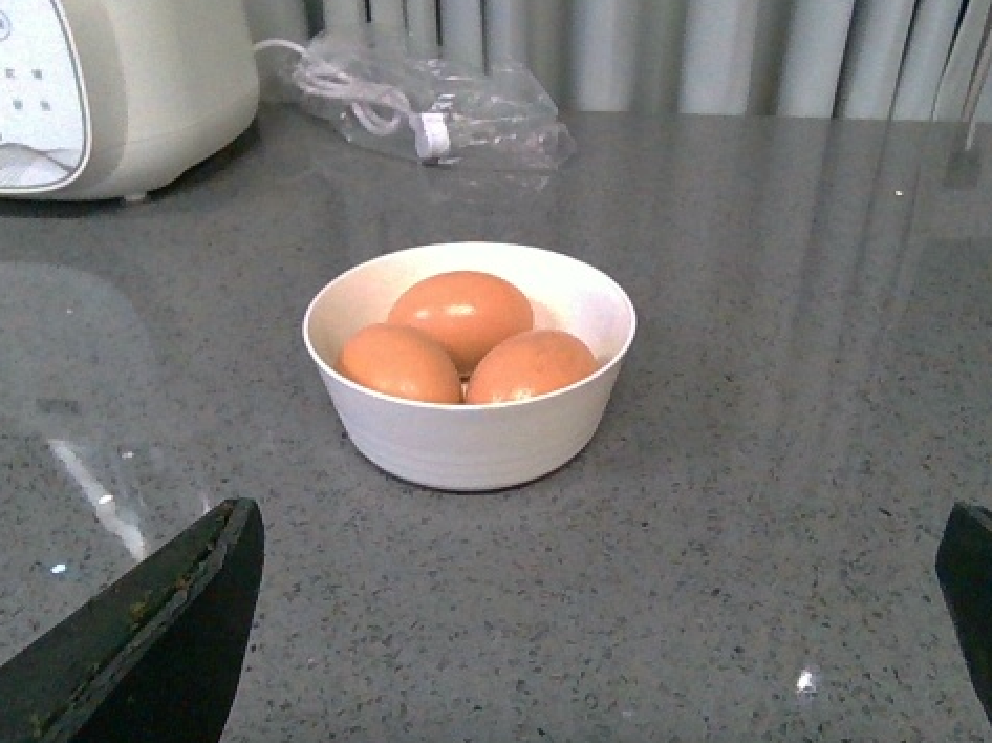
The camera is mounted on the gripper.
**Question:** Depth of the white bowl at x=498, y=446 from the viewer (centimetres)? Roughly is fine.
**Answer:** approx. 27 centimetres

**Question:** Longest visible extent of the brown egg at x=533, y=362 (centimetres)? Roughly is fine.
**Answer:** approx. 4 centimetres

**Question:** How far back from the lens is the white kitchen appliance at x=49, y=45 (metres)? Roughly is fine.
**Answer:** approx. 0.43 metres

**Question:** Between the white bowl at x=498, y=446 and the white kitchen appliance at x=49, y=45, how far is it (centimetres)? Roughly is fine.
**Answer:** approx. 35 centimetres

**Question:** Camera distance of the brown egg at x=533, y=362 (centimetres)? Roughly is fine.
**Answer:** approx. 28 centimetres

